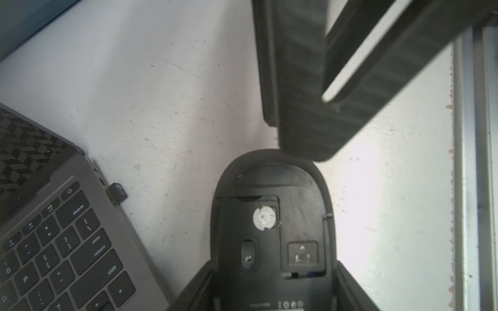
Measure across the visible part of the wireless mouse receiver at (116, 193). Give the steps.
Actual size ≈ 1.6 cm
Edges: (111, 184), (121, 202)
Apparent size = √((121 − 111)² + (202 − 184)²) = 21 px
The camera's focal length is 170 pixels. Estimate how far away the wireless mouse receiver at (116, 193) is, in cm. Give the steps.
Depth = focal length × actual size ÷ apparent size = 170 × 1.6 ÷ 21 = 13.0 cm
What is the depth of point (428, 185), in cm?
12.5
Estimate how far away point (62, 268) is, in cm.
13.1
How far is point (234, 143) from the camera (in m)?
0.145
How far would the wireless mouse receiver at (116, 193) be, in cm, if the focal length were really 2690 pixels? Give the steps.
Depth = focal length × actual size ÷ apparent size = 2690 × 1.6 ÷ 21 = 205.0 cm
